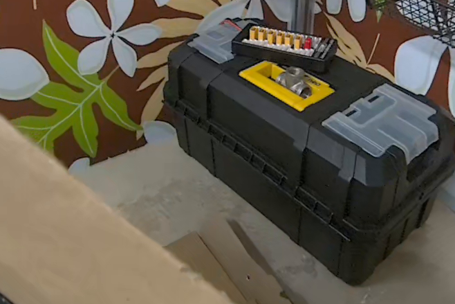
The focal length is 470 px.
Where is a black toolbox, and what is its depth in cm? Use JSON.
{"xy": [344, 161], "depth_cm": 51.5}
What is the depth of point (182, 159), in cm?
78.5
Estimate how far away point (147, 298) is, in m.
0.12
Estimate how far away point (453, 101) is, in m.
0.71
